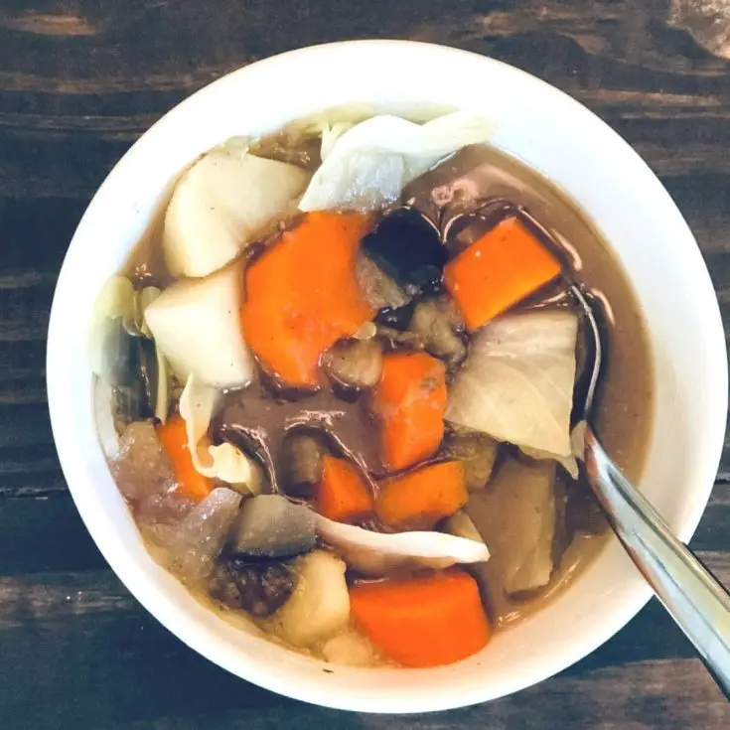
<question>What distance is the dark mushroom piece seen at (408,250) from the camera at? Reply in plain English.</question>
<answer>It's about 13 in away.</answer>
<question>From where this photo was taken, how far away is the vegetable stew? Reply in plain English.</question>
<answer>It's roughly 14 in from the lens.</answer>
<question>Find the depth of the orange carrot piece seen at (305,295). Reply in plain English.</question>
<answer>Roughly 13 in.</answer>
